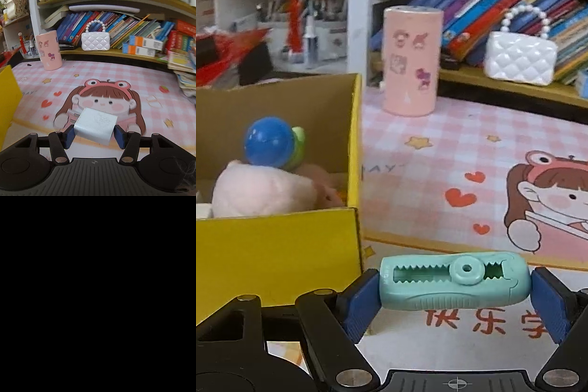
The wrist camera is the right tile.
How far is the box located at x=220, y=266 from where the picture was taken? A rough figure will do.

About 18cm

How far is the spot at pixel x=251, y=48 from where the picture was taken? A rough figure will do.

About 65cm

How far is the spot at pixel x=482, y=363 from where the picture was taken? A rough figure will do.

About 22cm

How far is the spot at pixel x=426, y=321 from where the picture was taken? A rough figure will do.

About 25cm

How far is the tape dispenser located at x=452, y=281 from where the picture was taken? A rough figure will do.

About 13cm

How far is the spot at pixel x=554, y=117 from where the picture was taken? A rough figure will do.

About 60cm

